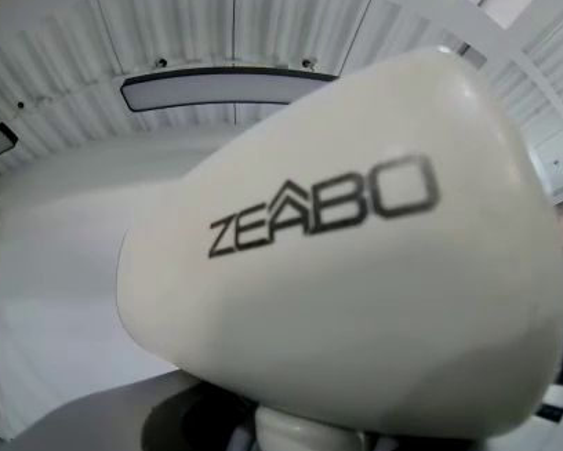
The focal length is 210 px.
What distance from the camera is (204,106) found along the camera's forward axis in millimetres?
1403

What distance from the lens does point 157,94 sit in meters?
0.882

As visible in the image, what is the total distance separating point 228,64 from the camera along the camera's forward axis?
3.669 ft

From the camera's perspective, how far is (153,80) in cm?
81.2

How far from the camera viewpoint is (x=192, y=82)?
86.0 centimetres

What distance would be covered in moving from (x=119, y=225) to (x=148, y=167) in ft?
1.455

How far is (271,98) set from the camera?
99.6cm

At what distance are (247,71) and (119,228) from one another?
1.166 m

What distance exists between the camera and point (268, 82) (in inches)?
35.72

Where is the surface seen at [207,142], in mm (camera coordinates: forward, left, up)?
(1459, 536, 600)

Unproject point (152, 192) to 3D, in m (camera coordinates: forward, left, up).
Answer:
(1.292, 0.849, 0.230)

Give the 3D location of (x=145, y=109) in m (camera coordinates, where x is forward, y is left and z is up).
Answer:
(0.947, 0.710, 0.609)

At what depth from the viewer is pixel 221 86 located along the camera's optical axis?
2.970ft

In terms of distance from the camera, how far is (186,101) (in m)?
0.954
